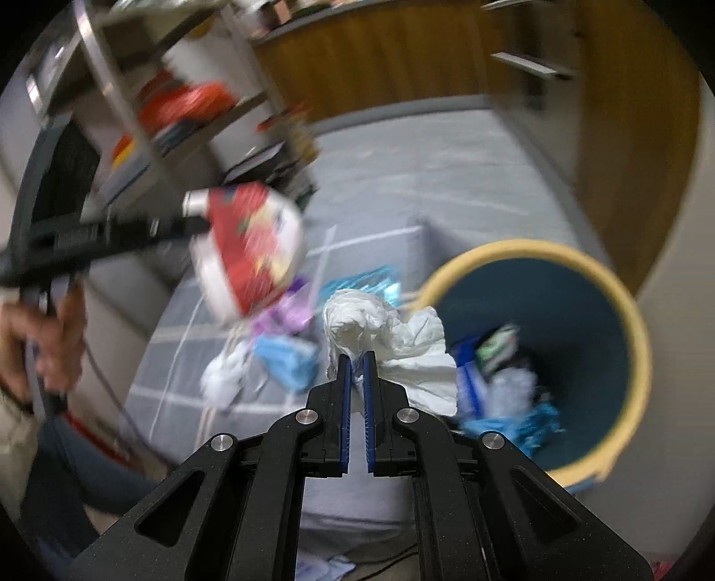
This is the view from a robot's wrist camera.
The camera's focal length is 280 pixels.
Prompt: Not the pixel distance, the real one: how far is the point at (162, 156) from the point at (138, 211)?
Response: 41.0 cm

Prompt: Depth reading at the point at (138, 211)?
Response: 63.1 cm

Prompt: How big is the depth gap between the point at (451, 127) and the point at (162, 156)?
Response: 75.7 cm

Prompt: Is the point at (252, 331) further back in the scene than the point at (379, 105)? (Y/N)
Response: N

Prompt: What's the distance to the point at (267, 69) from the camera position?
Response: 117.2 cm

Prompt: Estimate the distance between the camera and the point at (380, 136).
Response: 124.6 cm

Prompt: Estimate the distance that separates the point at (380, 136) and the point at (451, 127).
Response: 36.7 cm

